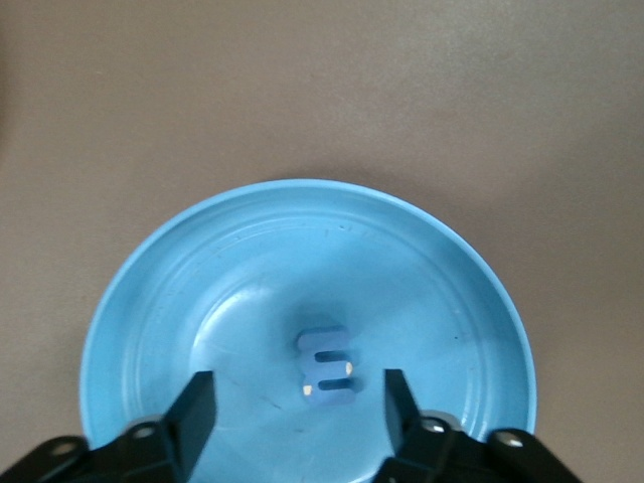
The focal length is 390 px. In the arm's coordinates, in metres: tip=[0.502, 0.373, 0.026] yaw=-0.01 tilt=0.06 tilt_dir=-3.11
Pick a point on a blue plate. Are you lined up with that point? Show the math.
Blue plate: pixel (267, 264)
Spot straight below the gripper: (302, 367)
Error right in the image ≈ -0.016 m
Error up in the image ≈ 0.048 m
Image right, in the arm's axes = (cos(yaw), sin(yaw)) = (cos(-0.01), sin(-0.01)) = (1.000, -0.010)
Image up, in the arm's axes = (-sin(yaw), cos(yaw)) = (0.010, 1.000)
Move = error right · image right + error up · image up = -0.016 · (1.000, -0.010) + 0.048 · (0.010, 1.000) = (-0.016, 0.048) m
Target = tip + move = (0.502, 0.373) + (-0.016, 0.048) = (0.486, 0.421) m
Length of the move = √((-0.016)² + 0.048²) = 0.051 m
Lined up (within 0.02 m)? 0.051 ≥ 0.02, so no
